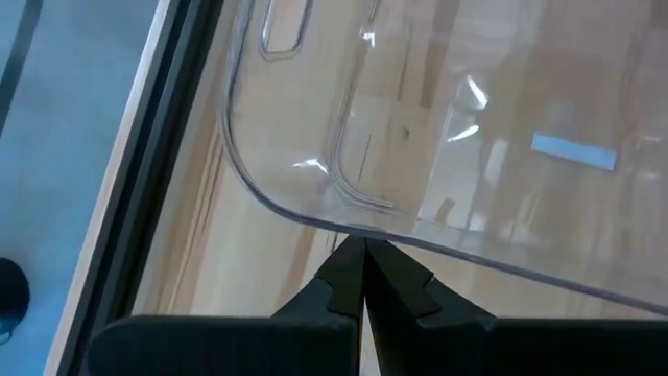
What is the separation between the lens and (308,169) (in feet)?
0.637

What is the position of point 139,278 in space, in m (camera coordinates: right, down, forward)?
(-0.118, 0.053, 0.202)

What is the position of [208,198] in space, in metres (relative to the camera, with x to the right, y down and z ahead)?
(-0.076, 0.005, 0.201)

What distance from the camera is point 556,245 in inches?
6.81

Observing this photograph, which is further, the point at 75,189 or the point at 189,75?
the point at 75,189

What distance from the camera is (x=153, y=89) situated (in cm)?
19.6

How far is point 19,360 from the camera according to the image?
1.173 m

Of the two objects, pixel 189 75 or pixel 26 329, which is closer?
pixel 189 75

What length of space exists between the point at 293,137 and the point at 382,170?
0.180 ft

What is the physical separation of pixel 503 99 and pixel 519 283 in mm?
98

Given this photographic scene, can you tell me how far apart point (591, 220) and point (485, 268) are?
0.058 meters

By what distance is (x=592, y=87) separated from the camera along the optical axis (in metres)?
0.176

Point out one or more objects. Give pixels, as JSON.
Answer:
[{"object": "clear bin", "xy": [312, 198]}]

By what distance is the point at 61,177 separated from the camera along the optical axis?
121.2cm

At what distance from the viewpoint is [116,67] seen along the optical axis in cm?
121.7

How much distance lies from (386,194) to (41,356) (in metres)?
1.545

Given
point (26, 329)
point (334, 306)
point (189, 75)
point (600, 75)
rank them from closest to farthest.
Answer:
point (334, 306) < point (600, 75) < point (189, 75) < point (26, 329)

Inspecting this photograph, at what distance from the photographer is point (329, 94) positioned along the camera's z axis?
19.6 cm
